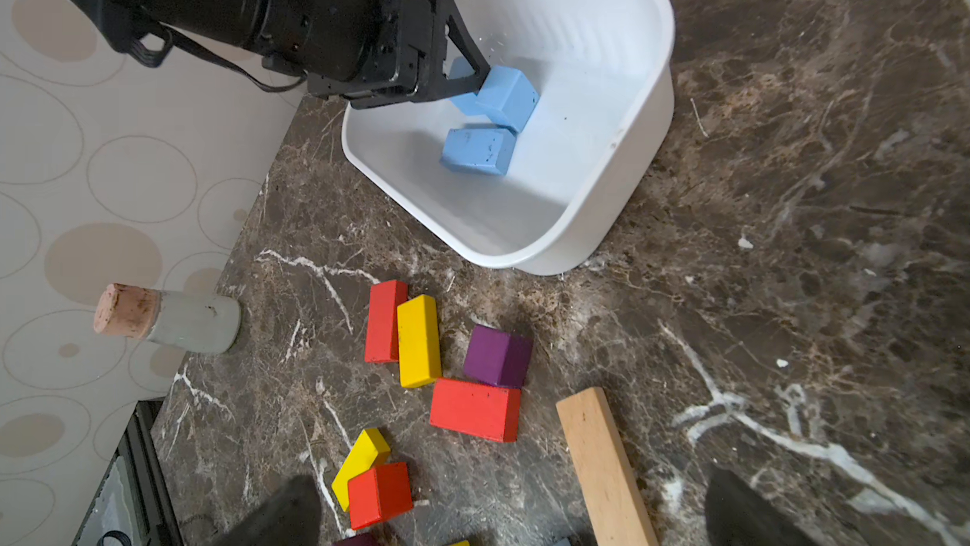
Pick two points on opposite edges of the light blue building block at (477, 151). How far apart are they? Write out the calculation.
Actual span ≈ 3.3 cm
Edge pixels: (475, 172), (480, 127)
Span in pixels = sqrt((480 - 475)^2 + (172 - 127)^2) = 45 px
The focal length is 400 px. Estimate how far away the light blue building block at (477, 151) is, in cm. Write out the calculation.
Distance = focal length * actual span / span in pixels = 400 * 3.3 / 45 = 29.3 cm
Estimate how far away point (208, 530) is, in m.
0.401
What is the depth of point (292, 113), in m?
0.601
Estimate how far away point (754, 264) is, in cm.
19.9
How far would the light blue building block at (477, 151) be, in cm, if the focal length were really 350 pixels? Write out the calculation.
Distance = focal length * actual span / span in pixels = 350 * 3.3 / 45 = 25.7 cm
